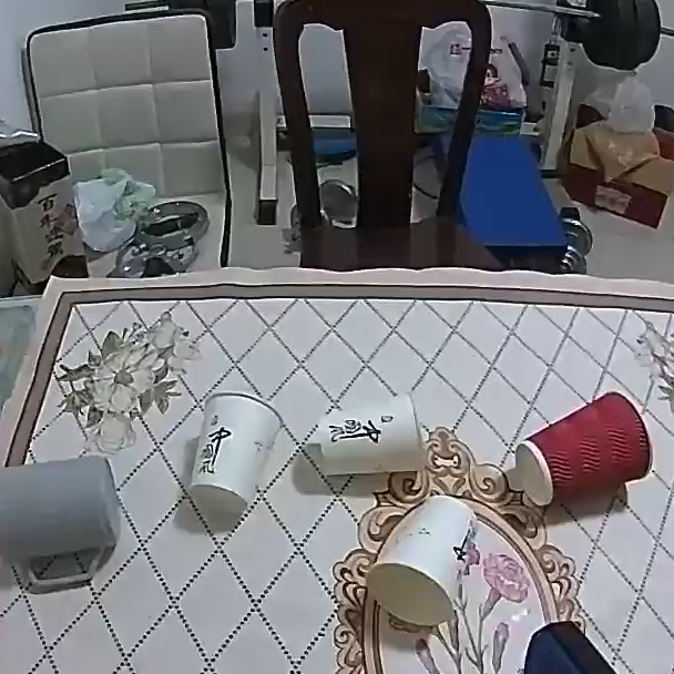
- To avoid crossing, the arm entering from the image's left edge should take which object, the grey mug or the red cup at (596,448)?
(A) the grey mug
(B) the red cup
- (A) the grey mug
- In a selfie-style mirrored version of this photo, is the red cup at (596,448) on the right side?
(A) yes
(B) no
- (B) no
- Suppose the camera were aimed squarely at the grey mug. Which way, left or right, should it pan to center the white paper cup at (238,428)?
(A) left
(B) right
- (B) right
